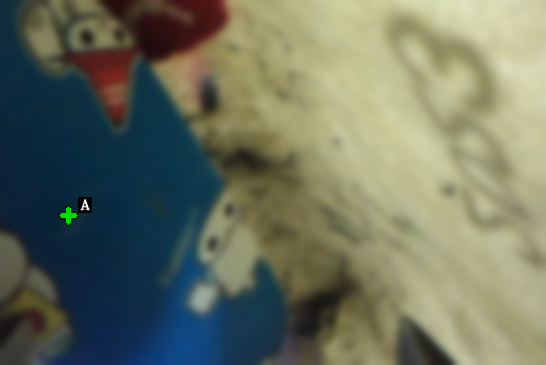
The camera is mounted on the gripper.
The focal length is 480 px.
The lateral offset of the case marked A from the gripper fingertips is 2.8 cm left.
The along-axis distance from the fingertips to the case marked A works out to 1.1 cm.
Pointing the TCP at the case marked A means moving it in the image up.
